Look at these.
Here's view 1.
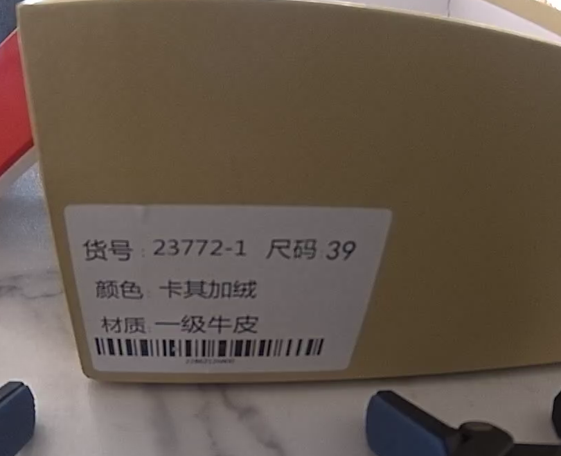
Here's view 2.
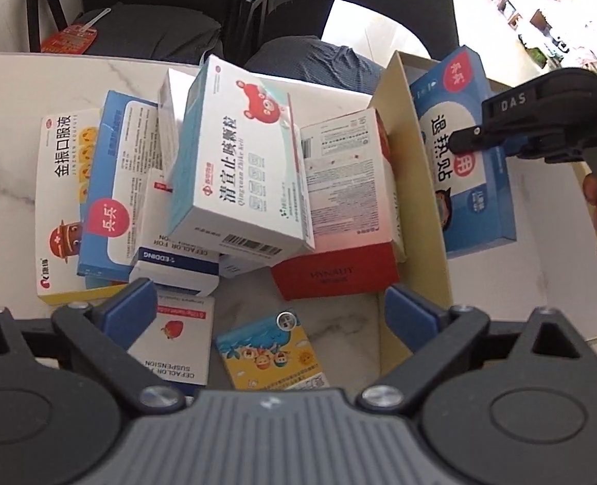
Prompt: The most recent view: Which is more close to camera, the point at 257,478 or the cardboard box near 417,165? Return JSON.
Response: {"value": "point at 257,478"}

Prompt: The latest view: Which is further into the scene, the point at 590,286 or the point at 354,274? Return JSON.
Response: {"value": "point at 590,286"}

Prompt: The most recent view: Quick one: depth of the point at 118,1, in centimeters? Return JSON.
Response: {"value_cm": 87.0}

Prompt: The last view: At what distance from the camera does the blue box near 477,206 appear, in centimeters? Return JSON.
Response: {"value_cm": 25.7}

